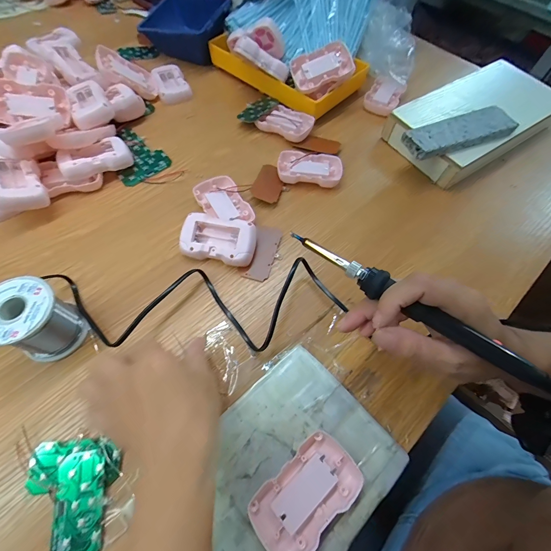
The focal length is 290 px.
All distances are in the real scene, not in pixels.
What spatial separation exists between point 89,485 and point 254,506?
0.450 feet

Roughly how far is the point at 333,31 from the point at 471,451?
24.91 inches

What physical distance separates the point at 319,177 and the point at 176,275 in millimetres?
227

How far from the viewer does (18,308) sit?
0.25 m

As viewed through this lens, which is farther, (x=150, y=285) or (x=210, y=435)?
(x=150, y=285)

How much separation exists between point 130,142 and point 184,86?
0.472ft

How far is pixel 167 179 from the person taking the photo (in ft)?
1.34

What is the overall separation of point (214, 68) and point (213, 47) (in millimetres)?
40

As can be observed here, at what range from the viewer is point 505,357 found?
0.617 ft

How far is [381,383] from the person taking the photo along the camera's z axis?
29.6 centimetres

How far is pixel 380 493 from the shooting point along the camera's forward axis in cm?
25.2

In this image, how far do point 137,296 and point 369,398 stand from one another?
0.885 feet

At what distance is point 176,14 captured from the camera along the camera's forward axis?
21.39 inches

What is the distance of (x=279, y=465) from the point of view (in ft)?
0.83

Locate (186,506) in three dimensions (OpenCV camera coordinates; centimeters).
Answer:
(-4.9, 12.7, 16.1)

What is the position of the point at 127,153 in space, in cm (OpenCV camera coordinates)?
(-20.0, -16.5, 39.9)

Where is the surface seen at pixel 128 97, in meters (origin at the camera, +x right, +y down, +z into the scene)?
(-0.215, -0.261, 0.431)

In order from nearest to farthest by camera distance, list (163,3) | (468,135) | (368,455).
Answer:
1. (368,455)
2. (468,135)
3. (163,3)

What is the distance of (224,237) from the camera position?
350 millimetres

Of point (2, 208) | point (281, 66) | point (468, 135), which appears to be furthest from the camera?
point (281, 66)

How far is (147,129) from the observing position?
454 millimetres

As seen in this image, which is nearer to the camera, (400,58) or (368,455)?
(368,455)

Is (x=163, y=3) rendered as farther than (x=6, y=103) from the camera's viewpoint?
Yes
